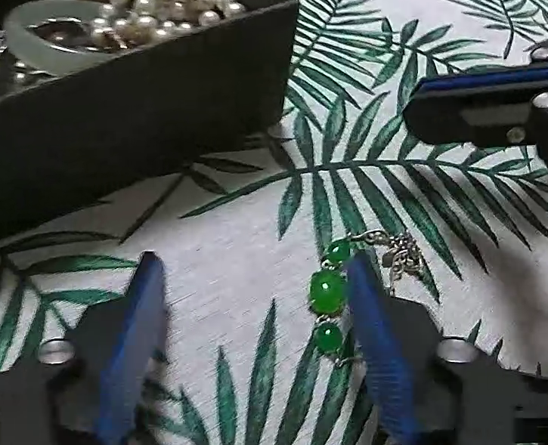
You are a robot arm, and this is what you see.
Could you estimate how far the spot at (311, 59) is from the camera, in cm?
19.9 cm.
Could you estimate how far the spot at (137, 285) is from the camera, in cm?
10.7 cm.
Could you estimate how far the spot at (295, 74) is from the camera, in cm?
19.3 cm.
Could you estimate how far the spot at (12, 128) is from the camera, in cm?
10.5 cm.
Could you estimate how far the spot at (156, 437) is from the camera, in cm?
11.6 cm.
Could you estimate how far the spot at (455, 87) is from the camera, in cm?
13.2 cm.
